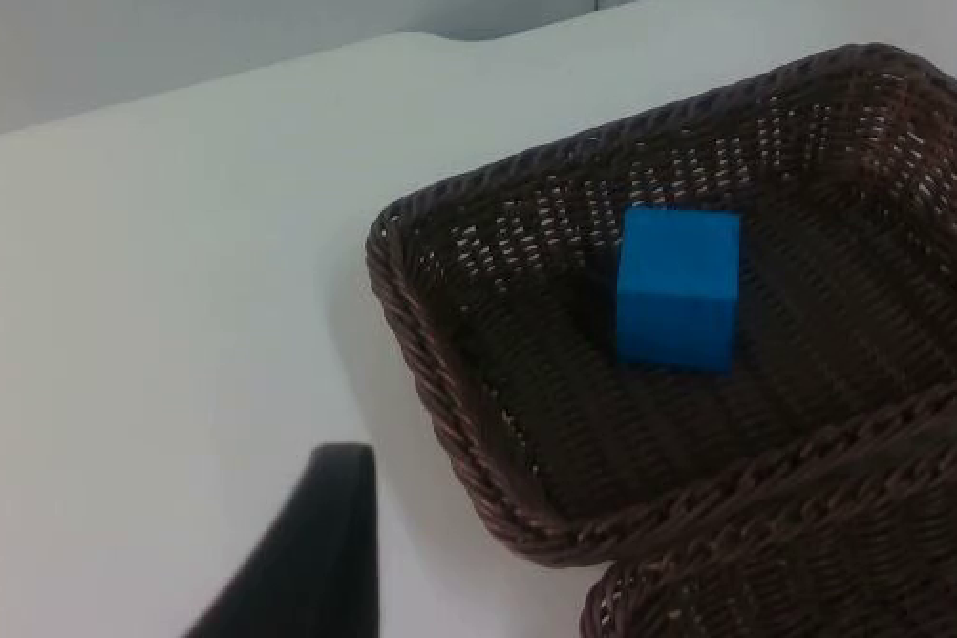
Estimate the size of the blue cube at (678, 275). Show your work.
True span ~ 7.0 cm
Endpoints: (676, 367), (680, 208)
Span in the image = sqrt((680 - 676)**2 + (367 - 208)**2) = 159 px
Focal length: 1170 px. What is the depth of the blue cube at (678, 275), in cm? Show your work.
Distance from the camera = focal length * true span / span in the image = 1170 * 7.0 / 159 = 51.5 cm
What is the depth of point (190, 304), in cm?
59.6
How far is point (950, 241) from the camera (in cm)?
55.0
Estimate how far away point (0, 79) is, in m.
0.663
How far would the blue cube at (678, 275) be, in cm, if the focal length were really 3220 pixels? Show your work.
Distance from the camera = focal length * true span / span in the image = 3220 * 7.0 / 159 = 141.8 cm
